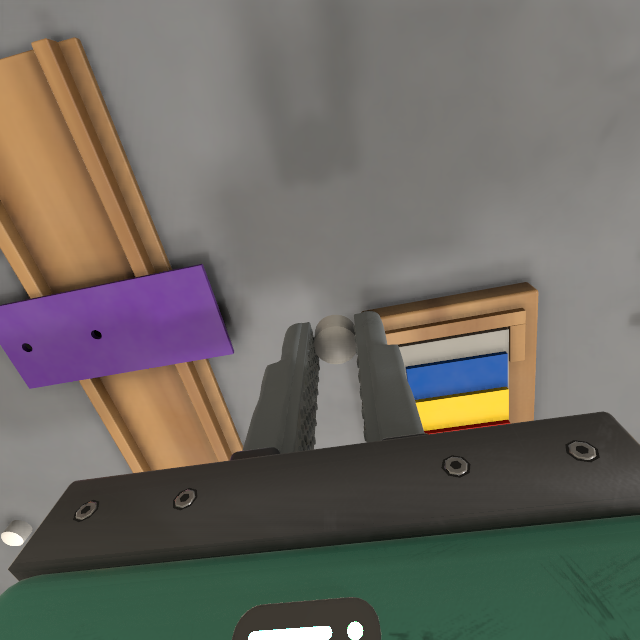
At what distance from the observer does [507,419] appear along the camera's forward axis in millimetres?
225

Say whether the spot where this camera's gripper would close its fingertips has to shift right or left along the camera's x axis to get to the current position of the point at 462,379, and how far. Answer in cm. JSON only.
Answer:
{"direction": "right", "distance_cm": 7.4}

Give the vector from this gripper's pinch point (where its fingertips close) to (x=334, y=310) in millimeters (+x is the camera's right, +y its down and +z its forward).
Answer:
(2, -13, 61)

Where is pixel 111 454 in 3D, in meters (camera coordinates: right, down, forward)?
(-0.153, 0.099, 0.283)

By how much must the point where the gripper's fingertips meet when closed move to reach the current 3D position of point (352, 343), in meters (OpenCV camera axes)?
(0.006, 0.002, -0.010)

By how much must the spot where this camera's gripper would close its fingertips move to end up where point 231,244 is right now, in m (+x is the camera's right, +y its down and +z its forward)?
(-0.055, -0.049, 0.045)

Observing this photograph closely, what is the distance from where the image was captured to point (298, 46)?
16.9 cm

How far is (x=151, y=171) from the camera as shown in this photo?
194 millimetres

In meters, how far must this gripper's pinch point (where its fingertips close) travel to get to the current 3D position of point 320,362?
0.080

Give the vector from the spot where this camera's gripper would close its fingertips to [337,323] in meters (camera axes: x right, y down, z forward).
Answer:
(0.000, -0.006, -0.009)

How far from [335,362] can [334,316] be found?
1.9 cm

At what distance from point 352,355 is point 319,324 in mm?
19

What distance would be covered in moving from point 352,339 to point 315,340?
1.5 centimetres

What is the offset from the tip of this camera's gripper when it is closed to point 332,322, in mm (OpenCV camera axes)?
(-2, -7, -8)

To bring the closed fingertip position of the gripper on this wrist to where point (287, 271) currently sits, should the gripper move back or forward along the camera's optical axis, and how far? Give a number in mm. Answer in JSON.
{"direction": "forward", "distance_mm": 51}

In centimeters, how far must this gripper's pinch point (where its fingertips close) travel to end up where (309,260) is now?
6.4

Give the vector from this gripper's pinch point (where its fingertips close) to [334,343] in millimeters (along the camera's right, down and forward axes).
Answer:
(-1, 2, -9)

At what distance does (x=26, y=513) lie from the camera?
1.038ft

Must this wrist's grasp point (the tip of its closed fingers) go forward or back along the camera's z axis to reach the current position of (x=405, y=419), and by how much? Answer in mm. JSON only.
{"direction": "back", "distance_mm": 67}

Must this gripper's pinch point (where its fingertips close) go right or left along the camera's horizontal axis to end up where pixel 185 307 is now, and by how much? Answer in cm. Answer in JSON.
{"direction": "left", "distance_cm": 8.1}
